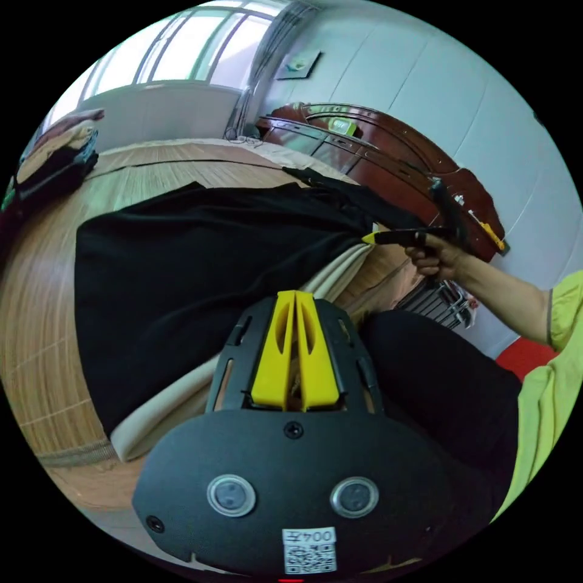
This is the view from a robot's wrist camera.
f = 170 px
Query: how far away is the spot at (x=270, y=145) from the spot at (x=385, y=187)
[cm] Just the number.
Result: 112.5
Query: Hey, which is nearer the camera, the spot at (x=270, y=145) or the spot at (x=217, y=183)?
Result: spot at (x=217, y=183)
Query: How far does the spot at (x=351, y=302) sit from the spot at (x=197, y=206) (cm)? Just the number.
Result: 30.2
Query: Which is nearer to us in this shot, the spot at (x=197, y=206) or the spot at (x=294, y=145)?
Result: spot at (x=197, y=206)
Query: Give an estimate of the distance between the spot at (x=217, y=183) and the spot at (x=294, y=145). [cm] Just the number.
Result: 130.8
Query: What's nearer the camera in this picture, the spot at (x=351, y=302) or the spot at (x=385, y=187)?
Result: spot at (x=351, y=302)
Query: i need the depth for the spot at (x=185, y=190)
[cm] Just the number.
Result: 24.7
